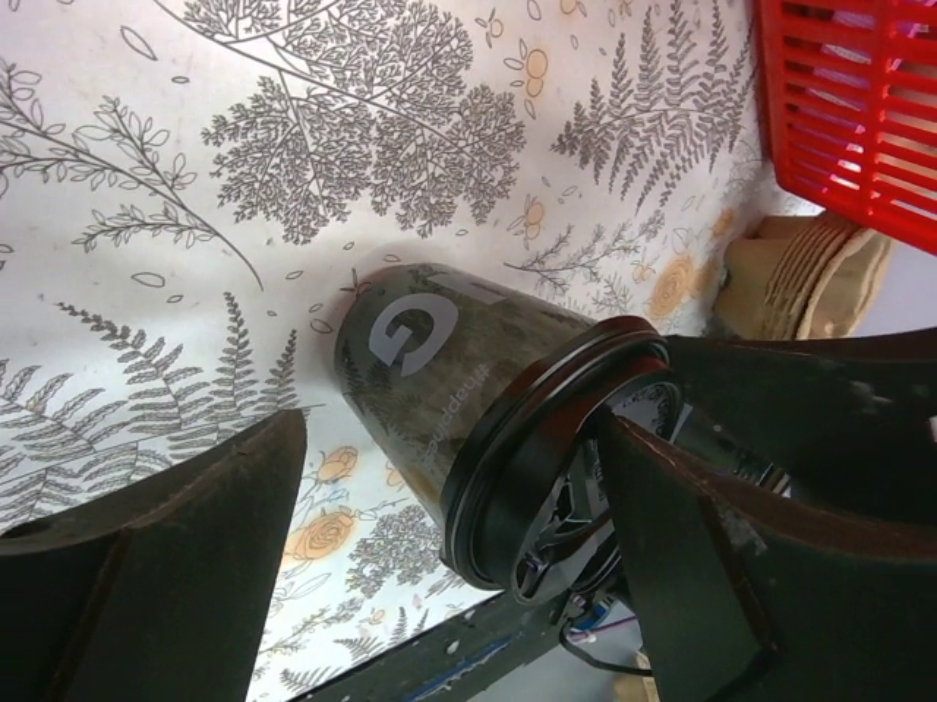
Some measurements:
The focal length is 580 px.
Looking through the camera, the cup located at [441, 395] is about 15.6 cm away.
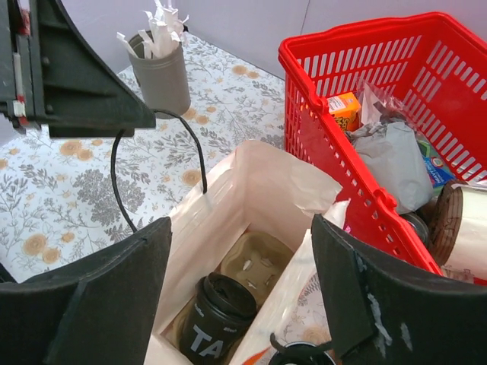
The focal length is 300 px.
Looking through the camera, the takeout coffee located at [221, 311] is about 36.1 cm away.
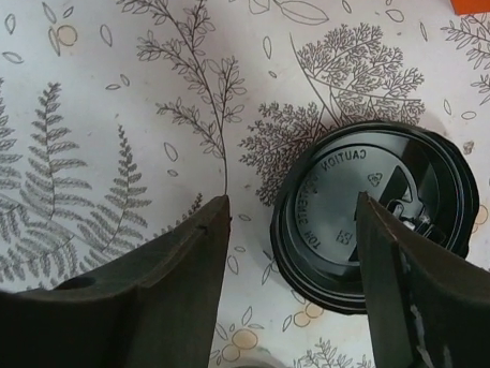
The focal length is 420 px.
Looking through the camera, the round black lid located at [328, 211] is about 19.5 cm away.
